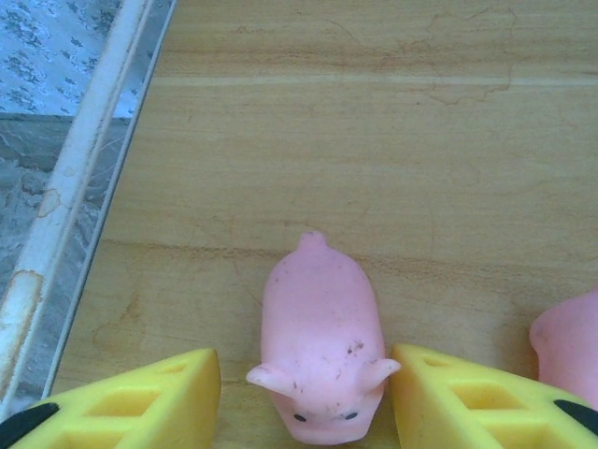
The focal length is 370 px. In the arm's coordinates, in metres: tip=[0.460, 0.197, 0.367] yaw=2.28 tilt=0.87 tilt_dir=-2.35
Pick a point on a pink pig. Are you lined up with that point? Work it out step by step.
Pink pig: pixel (324, 369)
Spot straight below the gripper: (304, 363)
Gap right in the image ~ 0.006 m
Gap up in the image ~ -0.002 m
Image right, in the arm's axes = (cos(yaw), sin(yaw)) = (cos(2.28), sin(2.28)) = (-0.651, 0.759)
Image up, in the arm's axes = (-sin(yaw), cos(yaw)) = (-0.759, -0.651)
Move = gap right * image right + gap up * image up = 0.006 * (-0.651, 0.759) + (-0.002) * (-0.759, -0.651) = (-0.002, 0.006) m
Goal = tip + move = (0.460, 0.197) + (-0.002, 0.006) = (0.458, 0.203) m
Distance to move = sqrt((-0.002)**2 + 0.006**2) = 0.006 m
Lined up (within 0.02 m)? 0.006 < 0.02, so yes
